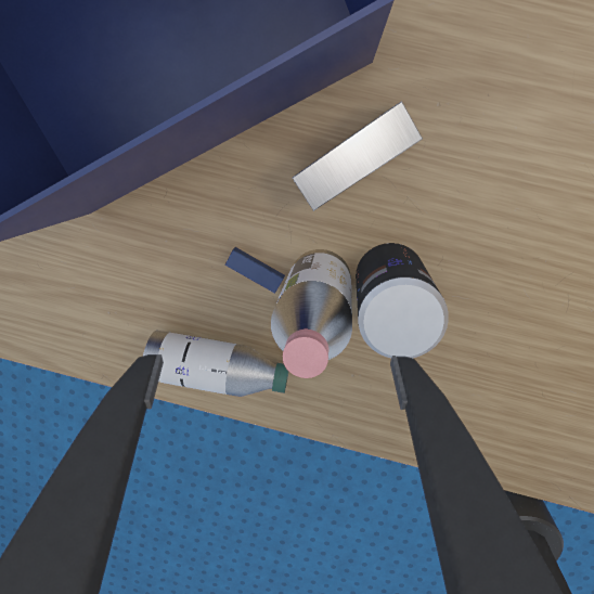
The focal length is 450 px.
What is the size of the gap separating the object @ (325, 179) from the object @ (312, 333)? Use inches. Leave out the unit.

1.8

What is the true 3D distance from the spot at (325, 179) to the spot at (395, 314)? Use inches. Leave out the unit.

4.9

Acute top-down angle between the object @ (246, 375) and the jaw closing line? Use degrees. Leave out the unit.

7

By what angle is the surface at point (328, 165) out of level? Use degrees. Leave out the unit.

0

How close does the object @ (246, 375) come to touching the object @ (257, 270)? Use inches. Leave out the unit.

2.5

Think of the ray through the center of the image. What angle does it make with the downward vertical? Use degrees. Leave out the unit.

20

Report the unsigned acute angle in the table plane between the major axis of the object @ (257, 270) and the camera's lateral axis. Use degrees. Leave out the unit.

29

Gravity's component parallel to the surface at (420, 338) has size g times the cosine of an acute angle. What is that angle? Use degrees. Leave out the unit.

90

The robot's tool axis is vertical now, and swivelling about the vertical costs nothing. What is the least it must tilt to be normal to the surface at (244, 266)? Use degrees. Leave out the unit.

0

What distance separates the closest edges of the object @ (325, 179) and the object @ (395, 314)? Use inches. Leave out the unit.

2.6

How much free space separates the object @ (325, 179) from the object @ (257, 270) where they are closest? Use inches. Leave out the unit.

3.1

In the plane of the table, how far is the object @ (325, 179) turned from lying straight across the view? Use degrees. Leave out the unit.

34

